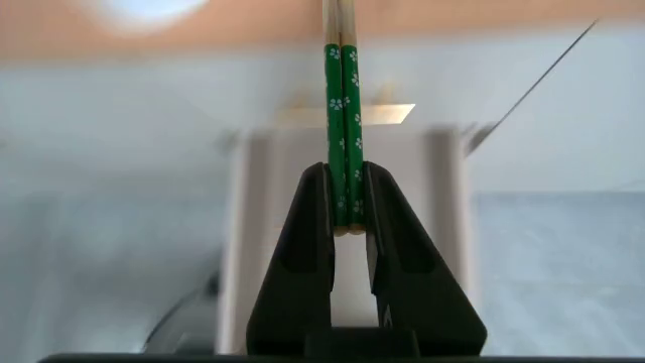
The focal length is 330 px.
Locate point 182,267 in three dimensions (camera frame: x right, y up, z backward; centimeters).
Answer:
(-43.2, -27.1, -102.5)

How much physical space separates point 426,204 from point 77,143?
59.7 cm

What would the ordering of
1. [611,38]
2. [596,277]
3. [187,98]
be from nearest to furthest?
[611,38] → [187,98] → [596,277]

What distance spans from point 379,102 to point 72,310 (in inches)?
47.82

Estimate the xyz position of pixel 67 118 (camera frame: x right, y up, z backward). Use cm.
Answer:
(-33.7, 8.3, -43.3)

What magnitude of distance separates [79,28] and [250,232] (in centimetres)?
35.2

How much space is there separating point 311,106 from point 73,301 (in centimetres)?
114.9

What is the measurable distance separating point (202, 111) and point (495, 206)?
0.849 m

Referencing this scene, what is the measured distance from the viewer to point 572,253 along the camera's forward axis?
0.868 m

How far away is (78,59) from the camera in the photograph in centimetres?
29.2

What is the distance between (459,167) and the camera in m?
0.467

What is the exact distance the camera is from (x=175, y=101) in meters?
0.373

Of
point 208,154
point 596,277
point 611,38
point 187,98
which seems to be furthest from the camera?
point 596,277

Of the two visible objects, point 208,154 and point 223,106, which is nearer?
point 223,106

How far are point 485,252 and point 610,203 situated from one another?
0.357 metres

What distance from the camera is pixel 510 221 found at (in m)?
0.917

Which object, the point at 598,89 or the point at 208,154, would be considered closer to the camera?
the point at 598,89

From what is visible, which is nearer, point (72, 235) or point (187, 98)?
point (187, 98)

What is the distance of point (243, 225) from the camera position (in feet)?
1.698

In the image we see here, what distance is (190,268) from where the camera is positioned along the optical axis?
40.18 inches

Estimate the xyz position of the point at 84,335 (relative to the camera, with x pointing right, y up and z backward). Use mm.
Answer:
(-752, -490, -1037)

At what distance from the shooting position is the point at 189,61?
29.2 centimetres

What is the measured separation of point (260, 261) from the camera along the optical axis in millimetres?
572
